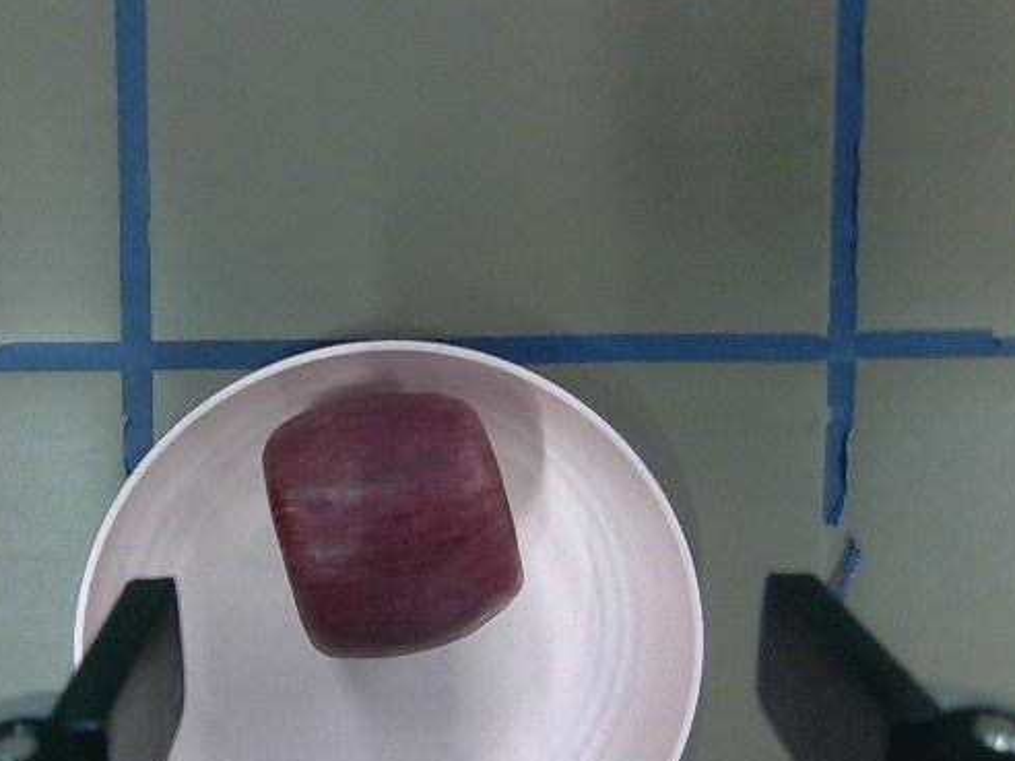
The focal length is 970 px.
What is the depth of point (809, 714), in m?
0.128
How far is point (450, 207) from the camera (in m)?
0.320
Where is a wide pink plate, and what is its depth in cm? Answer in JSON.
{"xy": [516, 749], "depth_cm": 32.6}
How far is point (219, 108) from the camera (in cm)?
31.3
